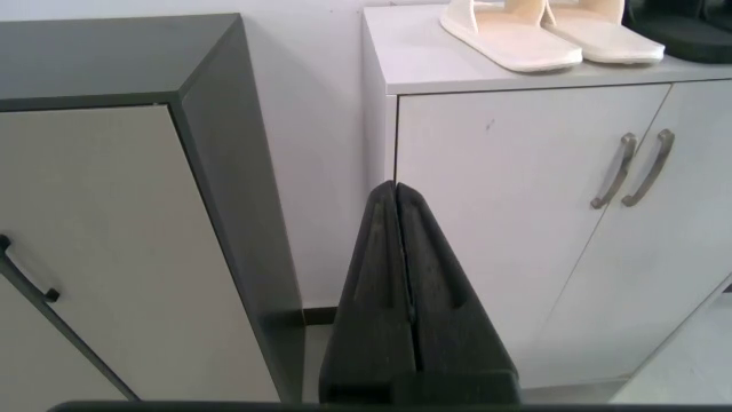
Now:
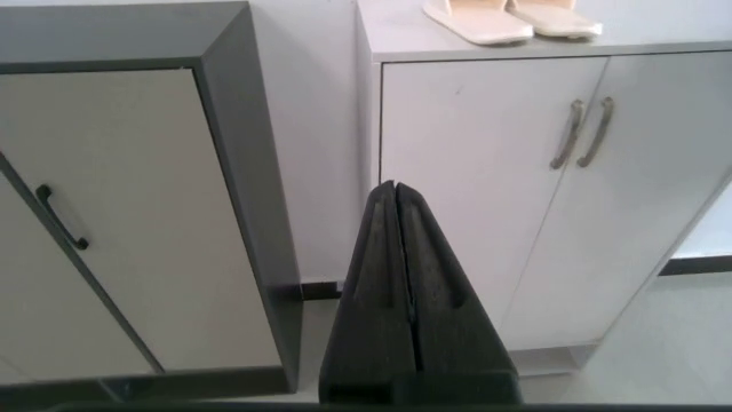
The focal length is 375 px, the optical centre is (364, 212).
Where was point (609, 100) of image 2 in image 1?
[667, 132]
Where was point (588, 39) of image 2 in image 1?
[647, 64]
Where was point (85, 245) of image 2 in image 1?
[55, 296]
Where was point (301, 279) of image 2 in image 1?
[303, 304]
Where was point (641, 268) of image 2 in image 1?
[682, 306]
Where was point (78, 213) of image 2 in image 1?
[44, 263]
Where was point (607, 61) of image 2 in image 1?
[670, 88]
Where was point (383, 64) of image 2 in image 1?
[399, 96]
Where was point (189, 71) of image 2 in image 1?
[164, 107]
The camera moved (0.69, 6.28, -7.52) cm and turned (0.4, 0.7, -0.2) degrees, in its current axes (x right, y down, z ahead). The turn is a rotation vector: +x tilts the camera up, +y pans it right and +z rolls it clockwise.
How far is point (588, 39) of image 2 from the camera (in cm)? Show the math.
In image 1: (647, 64)
Lens distortion: small
Without the rotation = (647, 64) rotated by (-0.4, -0.7, 0.2) degrees = (640, 69)
Shift in x = 640 − 588 = 52 px
Pixels from centre = 640 − 364 = 276 px
Depth = (focal length × move right − pixels from centre × move ahead) / shift = (375 × 0.69 − 276 × (-7.52)) / 52 = (258.75 − (-2075.52)) / 52 = 2334.27 / 52 = 44.9 cm
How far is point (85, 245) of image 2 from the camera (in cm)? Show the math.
In image 1: (55, 296)
Lens distortion: small
Without the rotation = (55, 296) rotated by (-0.4, -0.7, 0.2) degrees = (46, 299)
Shift in y = 299 − 245 = 54 px
Pixels from centre = 299 − 212 = 87 px
Depth = (focal length × move down − pixels from centre × move ahead) / shift = (375 × 6.28 − 87 × (-7.52)) / 54 = (2355 − (-654.24)) / 54 = 3009.24 / 54 = 55.7 cm
